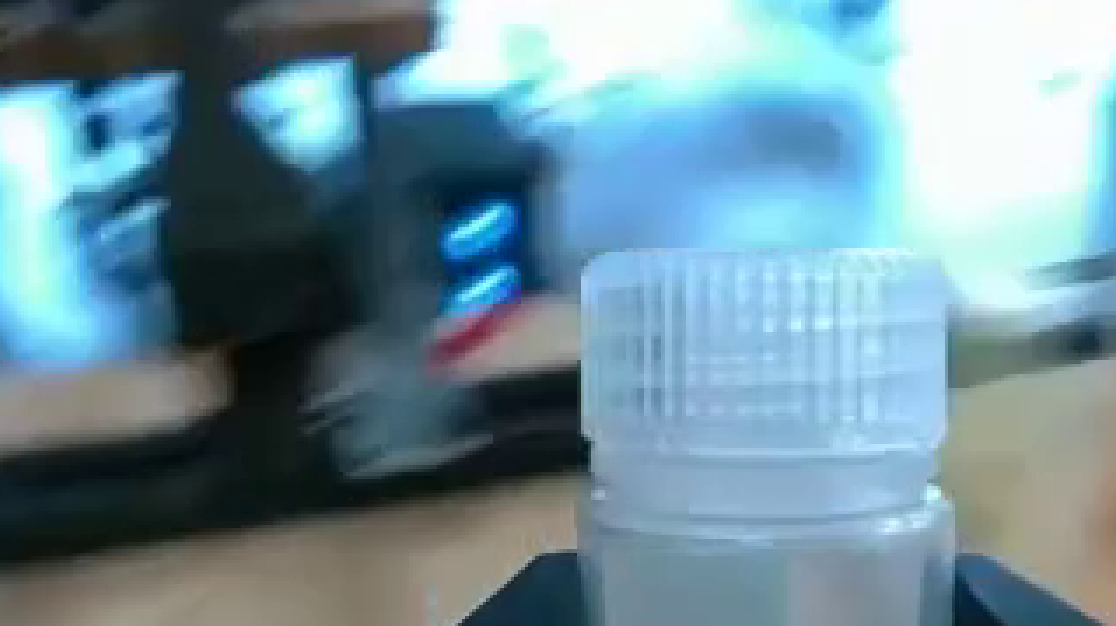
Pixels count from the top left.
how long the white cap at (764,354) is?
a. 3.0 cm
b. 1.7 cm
a.
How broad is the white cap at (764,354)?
1.6 cm
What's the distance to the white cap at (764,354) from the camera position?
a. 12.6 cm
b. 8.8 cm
b.
